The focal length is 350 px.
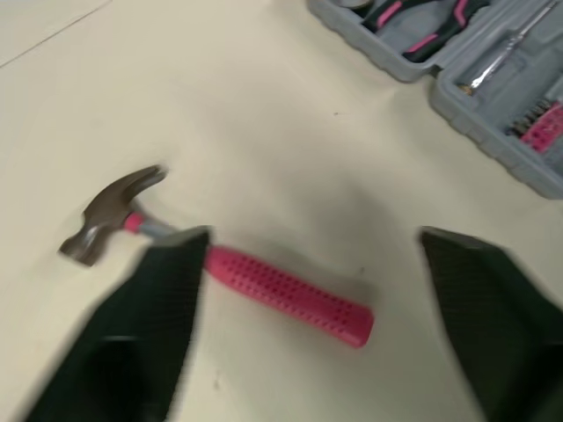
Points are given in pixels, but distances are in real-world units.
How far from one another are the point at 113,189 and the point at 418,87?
21.6 cm

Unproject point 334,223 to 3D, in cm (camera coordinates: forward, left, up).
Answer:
(21.6, -3.2, -0.8)

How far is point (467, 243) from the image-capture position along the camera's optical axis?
0.266ft

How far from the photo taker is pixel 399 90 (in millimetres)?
247

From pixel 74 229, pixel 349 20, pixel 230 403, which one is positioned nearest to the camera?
pixel 230 403

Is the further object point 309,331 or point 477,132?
point 477,132

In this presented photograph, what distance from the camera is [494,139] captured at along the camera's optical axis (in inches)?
8.65

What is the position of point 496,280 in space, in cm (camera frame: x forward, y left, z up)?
(6.8, -4.2, -1.4)

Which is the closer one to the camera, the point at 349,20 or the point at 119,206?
the point at 119,206

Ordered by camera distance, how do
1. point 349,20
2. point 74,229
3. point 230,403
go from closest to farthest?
point 230,403 < point 74,229 < point 349,20

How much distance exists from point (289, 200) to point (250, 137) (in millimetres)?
52

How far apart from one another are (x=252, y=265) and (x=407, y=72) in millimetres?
170

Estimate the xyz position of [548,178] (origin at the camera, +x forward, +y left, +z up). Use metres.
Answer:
(0.209, -0.162, 0.020)

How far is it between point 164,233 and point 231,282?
5.1 cm

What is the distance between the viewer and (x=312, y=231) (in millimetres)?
213

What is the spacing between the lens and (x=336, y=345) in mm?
191

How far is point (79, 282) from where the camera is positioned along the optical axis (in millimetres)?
196

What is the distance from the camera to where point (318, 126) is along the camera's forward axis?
23.6cm

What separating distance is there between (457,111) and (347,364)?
0.570 feet

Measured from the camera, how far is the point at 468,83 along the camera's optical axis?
238mm

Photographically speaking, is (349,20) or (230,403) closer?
(230,403)

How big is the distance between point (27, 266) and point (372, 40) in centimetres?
26.3

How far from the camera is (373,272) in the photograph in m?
0.206
